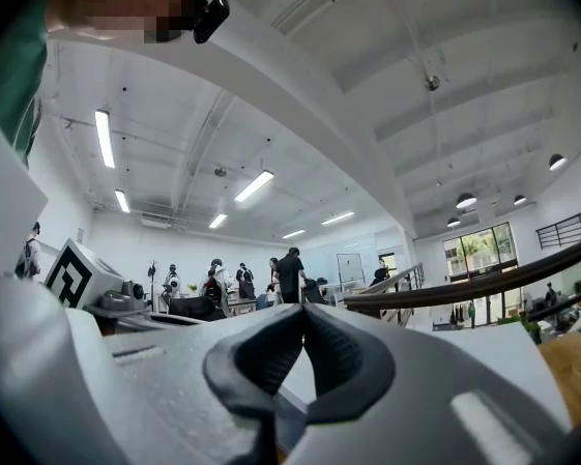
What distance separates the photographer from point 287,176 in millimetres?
3597

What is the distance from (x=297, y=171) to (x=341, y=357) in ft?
12.08

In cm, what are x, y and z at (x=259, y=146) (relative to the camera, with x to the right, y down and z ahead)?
(-62.0, -164.9, 275.5)

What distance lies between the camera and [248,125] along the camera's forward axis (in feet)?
7.59

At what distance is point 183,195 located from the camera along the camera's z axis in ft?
12.42

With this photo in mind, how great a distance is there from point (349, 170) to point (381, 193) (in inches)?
38.48

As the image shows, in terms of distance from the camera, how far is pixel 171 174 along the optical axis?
3.03m

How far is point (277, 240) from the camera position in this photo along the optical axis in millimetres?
6098

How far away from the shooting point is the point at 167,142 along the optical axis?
2215 millimetres

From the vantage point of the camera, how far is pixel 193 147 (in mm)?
2437

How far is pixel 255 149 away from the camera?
281.3cm

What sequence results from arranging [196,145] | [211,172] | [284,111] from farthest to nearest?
[211,172]
[196,145]
[284,111]

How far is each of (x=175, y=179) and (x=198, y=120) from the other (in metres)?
1.84

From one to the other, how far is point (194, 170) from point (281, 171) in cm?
193.8

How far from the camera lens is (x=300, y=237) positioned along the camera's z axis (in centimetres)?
596.8

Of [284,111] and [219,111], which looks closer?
[284,111]

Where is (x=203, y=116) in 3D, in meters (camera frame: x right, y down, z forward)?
(-1.381, -1.765, 1.914)

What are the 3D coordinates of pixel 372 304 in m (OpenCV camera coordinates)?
(0.407, 0.372, 0.690)

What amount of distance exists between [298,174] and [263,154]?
97.1cm

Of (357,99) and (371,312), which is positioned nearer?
(371,312)

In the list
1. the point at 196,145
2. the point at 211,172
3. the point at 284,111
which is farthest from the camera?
the point at 211,172

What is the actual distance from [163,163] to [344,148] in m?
3.58
